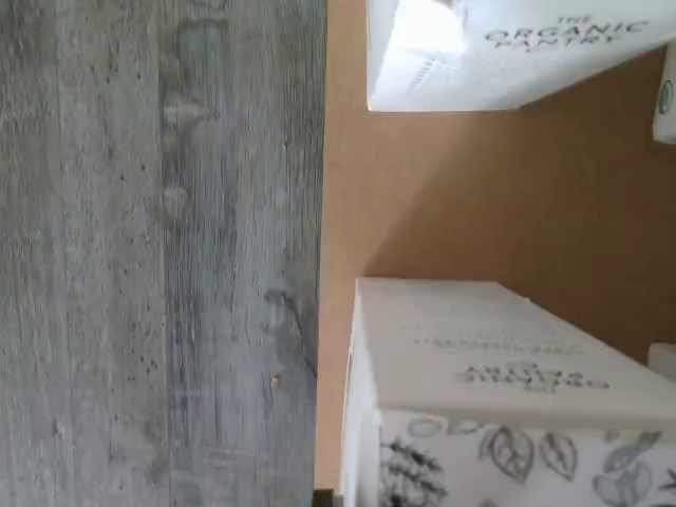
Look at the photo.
d_depth(the surface at (x=127, y=33), the surface at (x=339, y=227)): 2.1 in
the surface at (x=131, y=278) camera distance: 14.3 in
the surface at (x=150, y=44) depth value: 13.7 in
